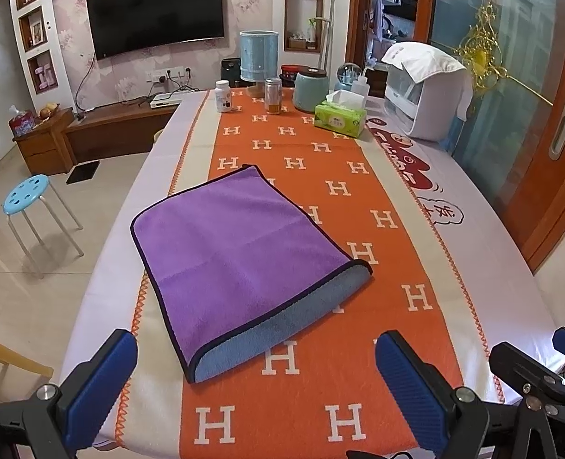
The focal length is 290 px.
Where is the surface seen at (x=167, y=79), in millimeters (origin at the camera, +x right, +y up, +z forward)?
(-932, 1298, 2042)

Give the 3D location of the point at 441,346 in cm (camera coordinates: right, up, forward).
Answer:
(23.6, -16.2, 34.3)

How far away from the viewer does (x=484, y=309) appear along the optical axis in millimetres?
389

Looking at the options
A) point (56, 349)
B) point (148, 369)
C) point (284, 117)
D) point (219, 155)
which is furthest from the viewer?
point (56, 349)

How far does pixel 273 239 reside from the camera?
46.2cm

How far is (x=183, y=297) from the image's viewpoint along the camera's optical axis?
372 millimetres

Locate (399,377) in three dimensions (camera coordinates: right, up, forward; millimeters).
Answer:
(44, -52, 88)

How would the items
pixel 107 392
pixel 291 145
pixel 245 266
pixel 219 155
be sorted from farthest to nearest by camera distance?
pixel 291 145 → pixel 219 155 → pixel 245 266 → pixel 107 392

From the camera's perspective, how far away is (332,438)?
0.843 ft

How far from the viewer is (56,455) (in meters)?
0.033

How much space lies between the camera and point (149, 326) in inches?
13.40

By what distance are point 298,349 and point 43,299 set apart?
4.991 feet

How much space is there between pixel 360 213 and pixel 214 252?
281 millimetres

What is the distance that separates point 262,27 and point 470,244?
2.173 meters

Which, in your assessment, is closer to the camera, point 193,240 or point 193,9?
point 193,240

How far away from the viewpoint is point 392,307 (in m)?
0.388

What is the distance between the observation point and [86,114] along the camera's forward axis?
1981mm

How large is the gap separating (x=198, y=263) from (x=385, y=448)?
0.368 meters

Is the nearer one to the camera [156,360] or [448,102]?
[156,360]

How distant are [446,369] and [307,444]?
0.714 feet

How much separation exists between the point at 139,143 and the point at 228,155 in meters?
1.827

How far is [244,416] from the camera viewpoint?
0.890 ft

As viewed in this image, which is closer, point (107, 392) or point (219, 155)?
point (107, 392)
